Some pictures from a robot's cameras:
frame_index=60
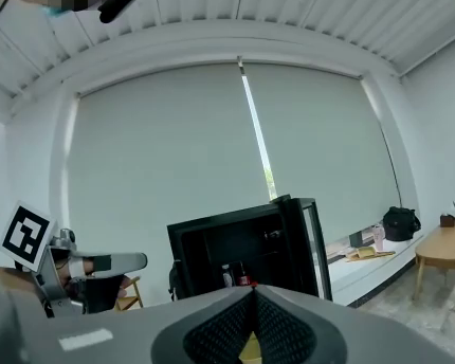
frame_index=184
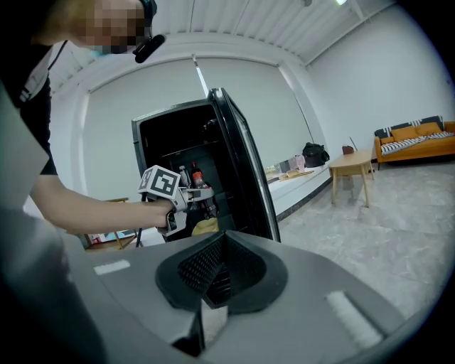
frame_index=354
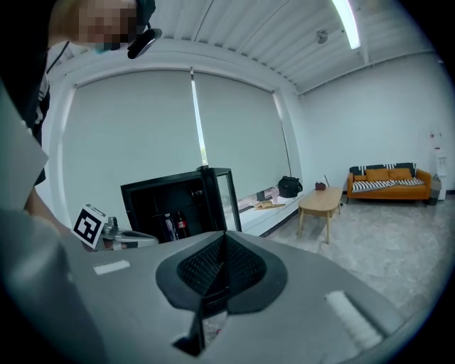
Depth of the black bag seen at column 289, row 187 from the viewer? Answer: 5.3 feet
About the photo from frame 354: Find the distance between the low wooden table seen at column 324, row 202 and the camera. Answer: 3.4 feet
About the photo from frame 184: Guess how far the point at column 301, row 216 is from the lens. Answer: 3.4 feet
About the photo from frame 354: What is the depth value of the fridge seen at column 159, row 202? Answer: 2.2 feet
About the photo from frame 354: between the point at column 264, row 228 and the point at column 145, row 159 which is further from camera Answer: the point at column 264, row 228
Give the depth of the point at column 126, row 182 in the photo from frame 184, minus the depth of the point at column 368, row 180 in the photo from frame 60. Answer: -1.3 feet
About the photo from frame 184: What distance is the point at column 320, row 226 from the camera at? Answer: 2.5 feet
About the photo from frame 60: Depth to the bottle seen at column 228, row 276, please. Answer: 2.1 feet
